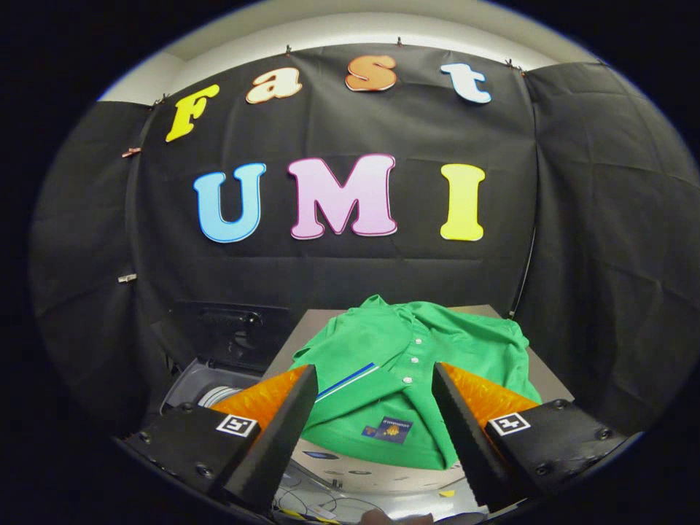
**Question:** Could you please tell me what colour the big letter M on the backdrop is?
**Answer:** The letter M is light purple.

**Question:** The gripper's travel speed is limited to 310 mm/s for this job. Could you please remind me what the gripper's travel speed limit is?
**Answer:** 310 mm/s

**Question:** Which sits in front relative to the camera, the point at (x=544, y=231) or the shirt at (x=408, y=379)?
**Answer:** the shirt at (x=408, y=379)

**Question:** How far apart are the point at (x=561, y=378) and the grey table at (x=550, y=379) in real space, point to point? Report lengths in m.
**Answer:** 0.656 metres

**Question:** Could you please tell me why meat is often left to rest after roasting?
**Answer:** Resting lets the juices settle back through the meat, so less is lost when it is carved.

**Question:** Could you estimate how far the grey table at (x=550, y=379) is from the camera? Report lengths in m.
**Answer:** 0.198 metres

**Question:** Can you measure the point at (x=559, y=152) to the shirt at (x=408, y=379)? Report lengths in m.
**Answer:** 0.973 metres

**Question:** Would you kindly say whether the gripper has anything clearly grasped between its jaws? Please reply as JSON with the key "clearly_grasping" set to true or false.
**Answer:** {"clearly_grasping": false}

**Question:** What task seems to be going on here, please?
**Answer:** It looks like a garment on a table is being handled, perhaps to fold it.

